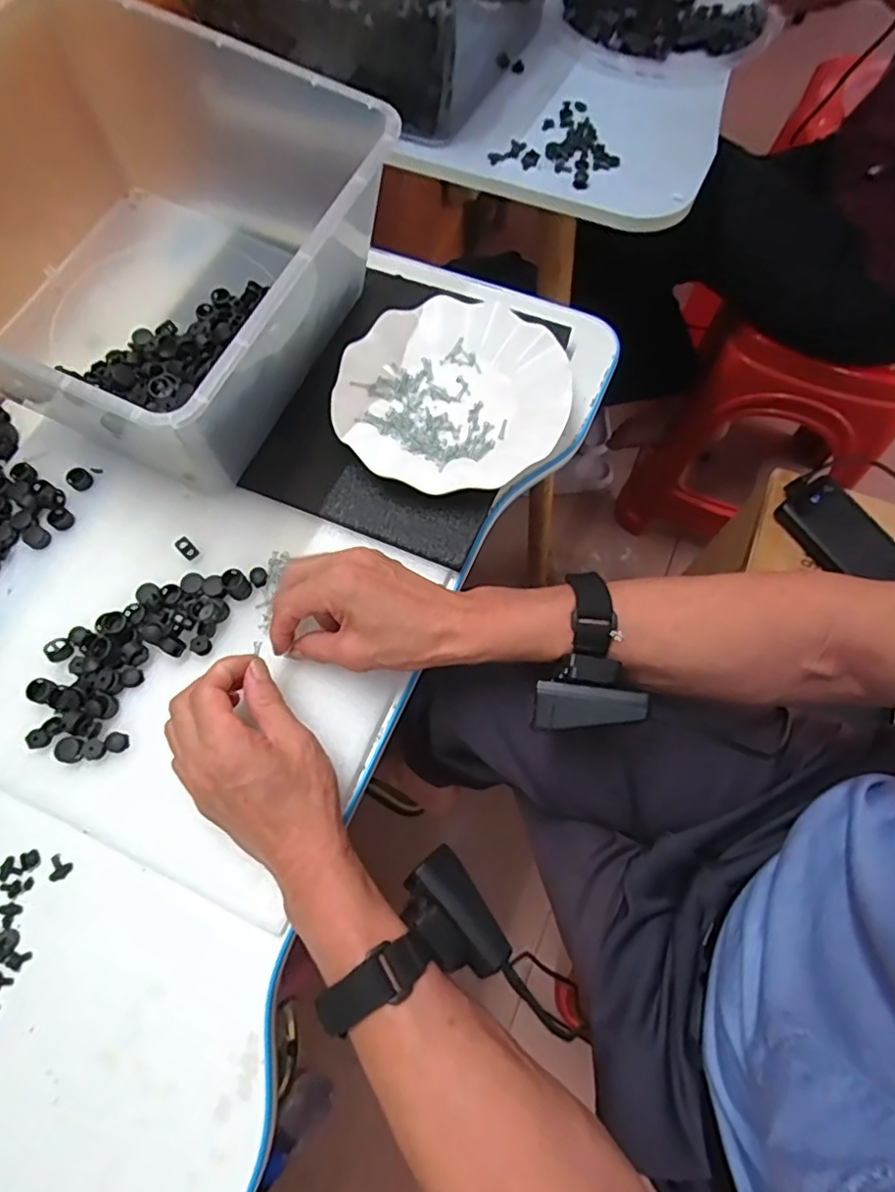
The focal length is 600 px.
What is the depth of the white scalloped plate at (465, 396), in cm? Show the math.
Edge pixels: (331, 394), (572, 394)
True span ≈ 19.7 cm
Span in the image = 572 − 331 = 241 px
Depth = focal length × true span / span in the image = 600 × 19.7 / 241 = 49.0 cm
